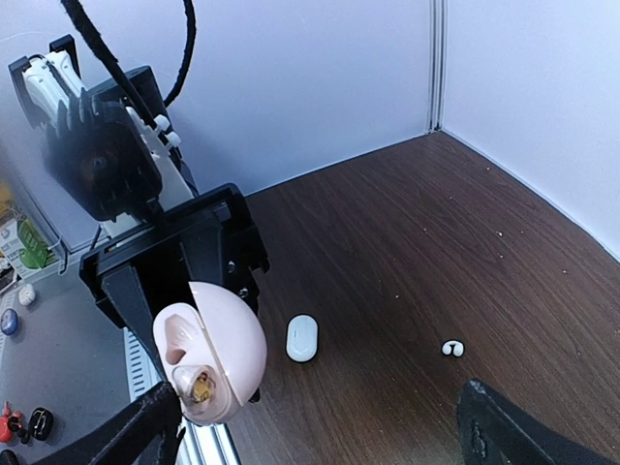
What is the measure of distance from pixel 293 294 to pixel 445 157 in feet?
1.598

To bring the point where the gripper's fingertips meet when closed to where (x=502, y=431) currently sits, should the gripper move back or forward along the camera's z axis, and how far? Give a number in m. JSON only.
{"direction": "back", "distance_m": 0.028}

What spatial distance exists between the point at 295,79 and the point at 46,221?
626 millimetres

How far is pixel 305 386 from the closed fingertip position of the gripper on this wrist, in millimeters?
323

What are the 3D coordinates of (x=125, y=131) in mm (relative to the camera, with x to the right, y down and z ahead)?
(-65, -34, 97)

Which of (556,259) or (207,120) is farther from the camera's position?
(207,120)

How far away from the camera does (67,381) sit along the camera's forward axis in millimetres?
392

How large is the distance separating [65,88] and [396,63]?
2.294 ft

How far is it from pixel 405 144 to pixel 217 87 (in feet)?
1.506

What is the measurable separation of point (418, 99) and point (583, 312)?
25.83 inches

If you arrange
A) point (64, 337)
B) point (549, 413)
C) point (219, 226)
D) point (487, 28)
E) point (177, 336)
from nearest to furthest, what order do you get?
point (177, 336), point (219, 226), point (549, 413), point (64, 337), point (487, 28)

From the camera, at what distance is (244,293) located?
0.169m

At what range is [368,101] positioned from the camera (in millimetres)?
747

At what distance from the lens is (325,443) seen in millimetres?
326

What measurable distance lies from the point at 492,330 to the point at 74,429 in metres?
0.628

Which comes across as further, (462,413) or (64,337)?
(64,337)

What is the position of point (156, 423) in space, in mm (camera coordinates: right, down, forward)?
(-45, 55, 75)

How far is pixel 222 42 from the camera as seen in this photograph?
1.732 ft

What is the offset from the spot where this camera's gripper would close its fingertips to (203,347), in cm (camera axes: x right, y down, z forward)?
(-4.1, -1.3, 1.5)

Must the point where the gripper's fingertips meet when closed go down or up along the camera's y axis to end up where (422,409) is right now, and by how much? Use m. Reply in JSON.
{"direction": "down", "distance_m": 0.160}

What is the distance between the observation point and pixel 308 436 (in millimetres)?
335

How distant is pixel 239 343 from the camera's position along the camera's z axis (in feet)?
0.323

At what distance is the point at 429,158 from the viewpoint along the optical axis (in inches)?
28.20

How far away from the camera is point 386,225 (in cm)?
57.4

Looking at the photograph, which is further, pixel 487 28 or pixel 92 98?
pixel 487 28

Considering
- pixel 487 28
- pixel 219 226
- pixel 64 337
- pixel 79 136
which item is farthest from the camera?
pixel 487 28

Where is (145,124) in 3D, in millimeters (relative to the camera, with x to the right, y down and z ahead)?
(-73, -46, 124)
